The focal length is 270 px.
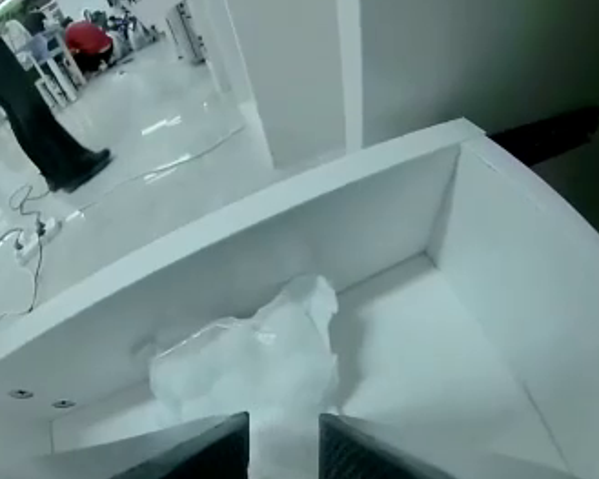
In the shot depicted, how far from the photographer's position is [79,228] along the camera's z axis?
0.814 metres

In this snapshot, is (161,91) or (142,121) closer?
(142,121)

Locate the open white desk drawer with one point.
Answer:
(508, 325)

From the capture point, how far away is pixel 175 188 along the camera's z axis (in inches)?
32.67

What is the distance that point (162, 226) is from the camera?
0.731 metres

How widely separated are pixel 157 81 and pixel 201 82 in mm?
551

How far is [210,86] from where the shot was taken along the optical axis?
4.479 feet

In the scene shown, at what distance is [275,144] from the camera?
742 mm

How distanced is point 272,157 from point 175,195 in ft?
1.043

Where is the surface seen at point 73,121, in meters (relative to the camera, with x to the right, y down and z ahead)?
(-1.715, -0.992, 1.726)

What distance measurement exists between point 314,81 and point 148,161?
70.2 centimetres

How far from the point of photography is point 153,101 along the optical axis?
143.6 cm

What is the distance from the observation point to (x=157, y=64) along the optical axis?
208.1 centimetres

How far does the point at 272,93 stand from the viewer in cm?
64.1

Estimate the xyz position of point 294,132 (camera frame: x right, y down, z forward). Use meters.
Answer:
(-0.013, -0.290, 0.735)

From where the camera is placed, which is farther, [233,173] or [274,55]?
[233,173]

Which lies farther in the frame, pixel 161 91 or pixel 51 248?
pixel 161 91

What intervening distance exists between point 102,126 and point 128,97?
1.253 ft
